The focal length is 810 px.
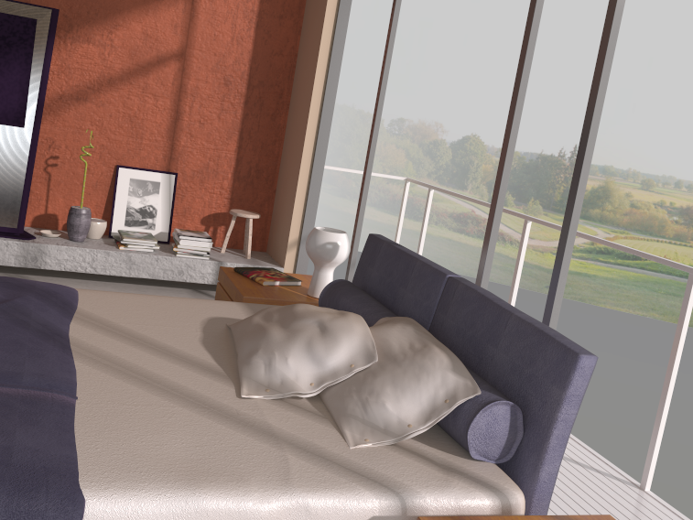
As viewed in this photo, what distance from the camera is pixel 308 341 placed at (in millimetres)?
2693

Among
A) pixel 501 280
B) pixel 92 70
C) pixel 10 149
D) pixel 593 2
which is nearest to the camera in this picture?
pixel 10 149

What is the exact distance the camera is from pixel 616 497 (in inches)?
138

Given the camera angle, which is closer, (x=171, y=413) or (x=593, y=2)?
(x=171, y=413)

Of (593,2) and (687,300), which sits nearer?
(687,300)

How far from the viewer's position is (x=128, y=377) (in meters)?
2.51

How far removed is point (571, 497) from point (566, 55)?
19.7 m

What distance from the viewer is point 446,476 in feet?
7.19

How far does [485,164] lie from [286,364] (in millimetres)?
20388

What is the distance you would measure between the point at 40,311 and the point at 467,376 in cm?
156

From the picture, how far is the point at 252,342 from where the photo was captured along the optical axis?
9.16ft

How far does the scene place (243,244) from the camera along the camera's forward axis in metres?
6.46

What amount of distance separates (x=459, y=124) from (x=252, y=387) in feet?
67.9

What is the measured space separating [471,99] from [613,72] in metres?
3.79

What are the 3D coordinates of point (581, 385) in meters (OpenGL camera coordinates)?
(0.65, -0.35, -2.26)

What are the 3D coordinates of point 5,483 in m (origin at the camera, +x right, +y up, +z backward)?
(-0.73, -0.48, -1.75)

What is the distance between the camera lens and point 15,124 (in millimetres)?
5445

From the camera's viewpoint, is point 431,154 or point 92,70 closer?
point 92,70

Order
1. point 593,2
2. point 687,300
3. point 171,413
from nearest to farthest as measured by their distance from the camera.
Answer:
point 171,413 < point 687,300 < point 593,2

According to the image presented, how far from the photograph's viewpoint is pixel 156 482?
1.89m

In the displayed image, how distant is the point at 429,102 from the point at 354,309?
20185 millimetres

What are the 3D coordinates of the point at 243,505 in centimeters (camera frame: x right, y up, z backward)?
(-24, -57, -191)

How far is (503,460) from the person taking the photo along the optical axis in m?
2.36
